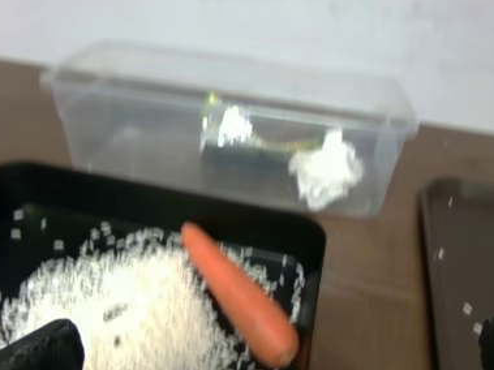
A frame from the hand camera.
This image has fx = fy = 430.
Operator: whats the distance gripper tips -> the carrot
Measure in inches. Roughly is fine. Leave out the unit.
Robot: 7
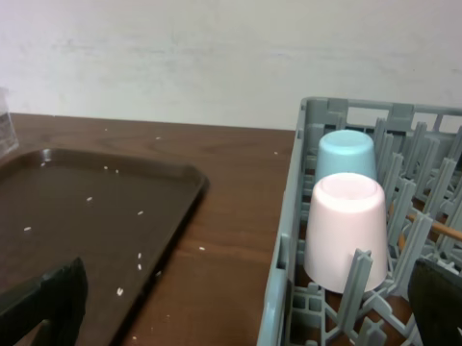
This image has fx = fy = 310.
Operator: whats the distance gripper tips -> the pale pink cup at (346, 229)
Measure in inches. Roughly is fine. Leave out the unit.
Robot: 6
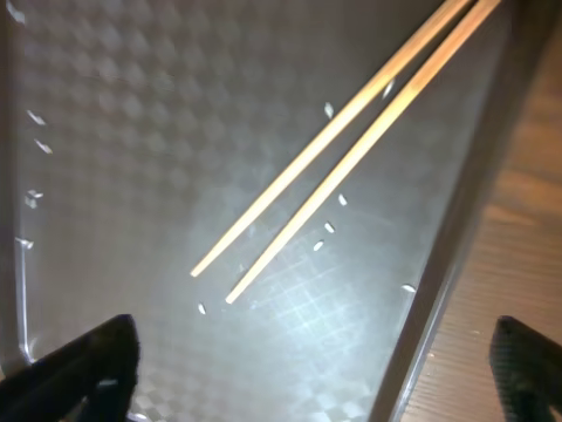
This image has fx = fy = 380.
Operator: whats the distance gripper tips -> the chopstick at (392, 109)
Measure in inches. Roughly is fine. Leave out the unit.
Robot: 5
